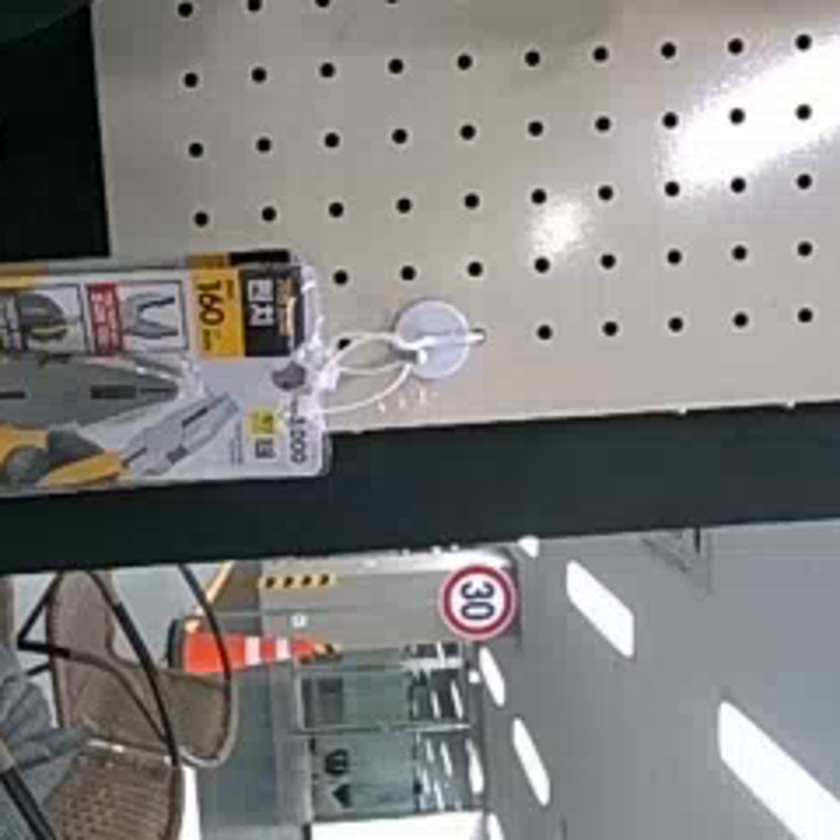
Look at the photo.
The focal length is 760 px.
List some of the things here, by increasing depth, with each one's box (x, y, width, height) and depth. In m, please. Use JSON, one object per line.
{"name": "brown wicker chair", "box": [46, 574, 192, 192], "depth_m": 1.726}
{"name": "ceiling light", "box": [567, 564, 67, 94], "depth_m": 4.491}
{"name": "round speed limit sign", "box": [441, 564, 77, 76], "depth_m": 4.788}
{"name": "ceiling light", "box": [511, 718, 39, 87], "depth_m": 4.866}

